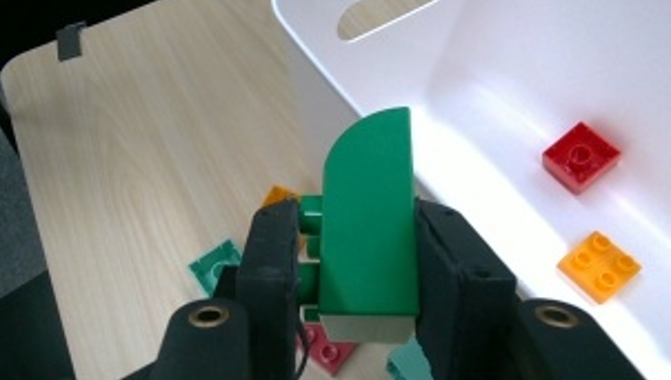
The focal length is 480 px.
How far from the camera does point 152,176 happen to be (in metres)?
0.353

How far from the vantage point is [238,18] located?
0.449 meters

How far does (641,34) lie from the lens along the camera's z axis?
0.269 metres

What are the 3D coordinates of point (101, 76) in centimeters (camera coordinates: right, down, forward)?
(-20.6, -9.9, 41.5)

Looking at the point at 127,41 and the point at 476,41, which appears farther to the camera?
the point at 127,41

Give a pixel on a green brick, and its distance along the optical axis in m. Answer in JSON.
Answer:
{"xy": [372, 216], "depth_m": 0.099}

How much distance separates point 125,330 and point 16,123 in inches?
8.70

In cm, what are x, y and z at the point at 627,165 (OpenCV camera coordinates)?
(18.4, -1.5, 31.3)

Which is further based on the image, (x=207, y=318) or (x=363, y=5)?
(x=363, y=5)

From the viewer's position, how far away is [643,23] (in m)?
0.265

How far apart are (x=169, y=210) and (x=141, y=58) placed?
0.169 meters

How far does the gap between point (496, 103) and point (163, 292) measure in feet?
0.887

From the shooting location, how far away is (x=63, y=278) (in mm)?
309

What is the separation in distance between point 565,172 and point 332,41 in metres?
0.165

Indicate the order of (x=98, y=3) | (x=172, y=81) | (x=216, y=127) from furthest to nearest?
1. (x=98, y=3)
2. (x=172, y=81)
3. (x=216, y=127)

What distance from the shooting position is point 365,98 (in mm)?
331

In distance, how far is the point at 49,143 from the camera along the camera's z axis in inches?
14.77

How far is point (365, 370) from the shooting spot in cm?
27.1
